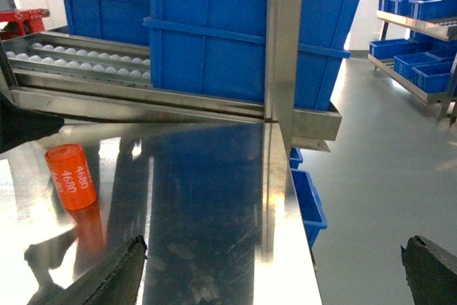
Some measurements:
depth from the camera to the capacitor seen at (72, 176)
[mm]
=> I'd estimate 428 mm.
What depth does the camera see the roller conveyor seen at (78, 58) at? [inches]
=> About 40.4 in from the camera.
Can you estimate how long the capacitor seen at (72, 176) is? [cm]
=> Around 9.3 cm, longest side.
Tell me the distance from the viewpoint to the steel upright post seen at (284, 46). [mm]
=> About 658 mm.
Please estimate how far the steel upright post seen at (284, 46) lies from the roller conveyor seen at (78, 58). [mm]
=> Straight line: 728 mm.
